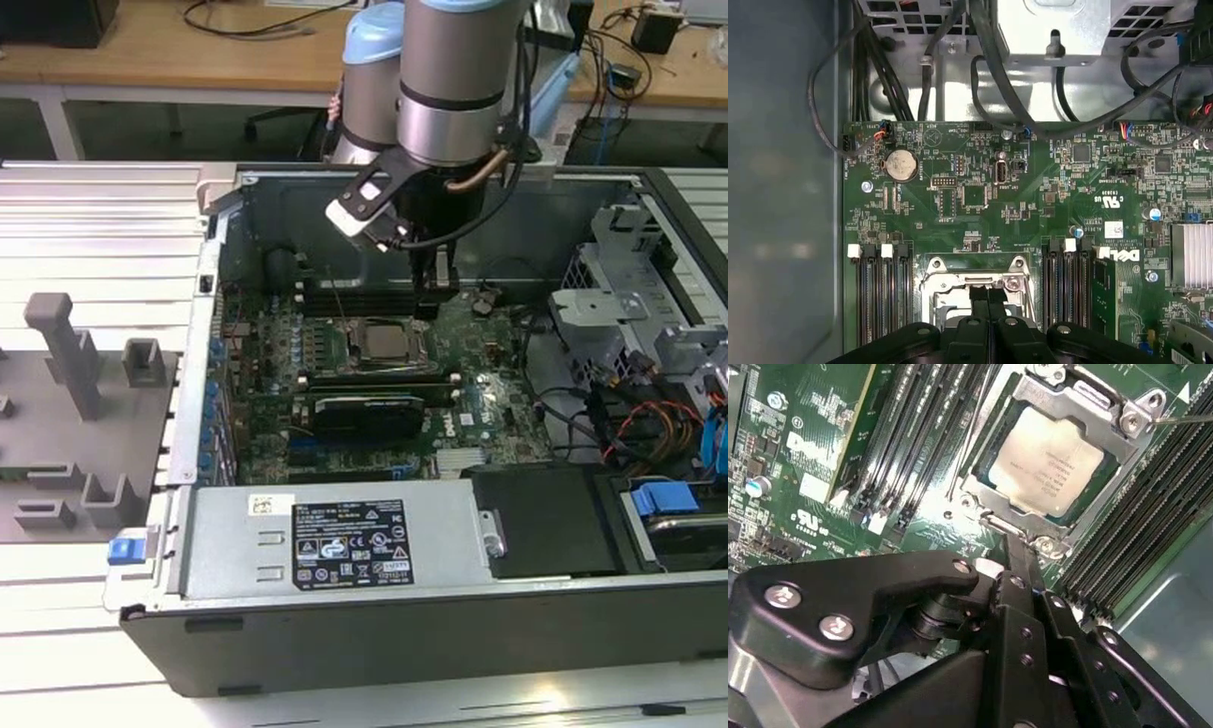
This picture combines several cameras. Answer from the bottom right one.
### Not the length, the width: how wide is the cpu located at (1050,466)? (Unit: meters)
approx. 0.044 meters

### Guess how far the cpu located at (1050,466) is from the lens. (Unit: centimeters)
approx. 17.5 centimeters

